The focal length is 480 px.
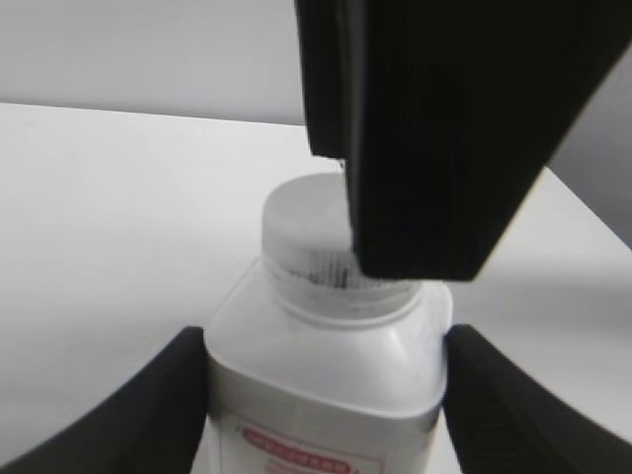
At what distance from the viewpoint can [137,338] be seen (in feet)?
0.796

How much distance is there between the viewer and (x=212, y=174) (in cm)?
41.0

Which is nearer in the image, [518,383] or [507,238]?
[518,383]

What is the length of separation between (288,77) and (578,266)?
0.325 meters

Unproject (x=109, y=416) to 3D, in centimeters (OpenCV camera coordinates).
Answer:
(-3.4, 3.2, 8.1)

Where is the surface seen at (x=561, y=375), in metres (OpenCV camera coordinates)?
(0.122, 0.077, 0.243)

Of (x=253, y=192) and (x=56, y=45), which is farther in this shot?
(x=56, y=45)

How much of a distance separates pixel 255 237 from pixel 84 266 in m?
0.105

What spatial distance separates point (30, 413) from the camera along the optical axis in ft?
0.663

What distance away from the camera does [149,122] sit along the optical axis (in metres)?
0.505

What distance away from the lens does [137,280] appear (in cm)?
28.1

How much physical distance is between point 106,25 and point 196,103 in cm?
11.0

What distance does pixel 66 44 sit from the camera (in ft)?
1.619

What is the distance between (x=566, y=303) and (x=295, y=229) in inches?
9.87

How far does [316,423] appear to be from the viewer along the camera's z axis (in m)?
0.102

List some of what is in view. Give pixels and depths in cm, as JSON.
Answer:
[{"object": "cap", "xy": [301, 232], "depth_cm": 10.3}, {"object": "bottle", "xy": [326, 346], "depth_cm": 10.4}]

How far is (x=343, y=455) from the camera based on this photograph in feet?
0.344

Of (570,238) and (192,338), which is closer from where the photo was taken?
(192,338)
